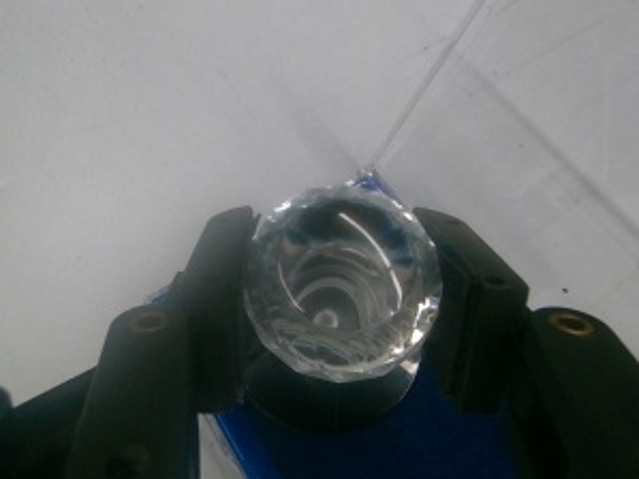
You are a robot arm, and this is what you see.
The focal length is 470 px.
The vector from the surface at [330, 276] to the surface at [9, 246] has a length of 5 in.
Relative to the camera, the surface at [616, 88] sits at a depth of 8 in.
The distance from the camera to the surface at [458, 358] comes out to 3 in.
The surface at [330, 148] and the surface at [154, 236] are 3 in apart.
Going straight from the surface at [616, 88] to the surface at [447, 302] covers 7 in.
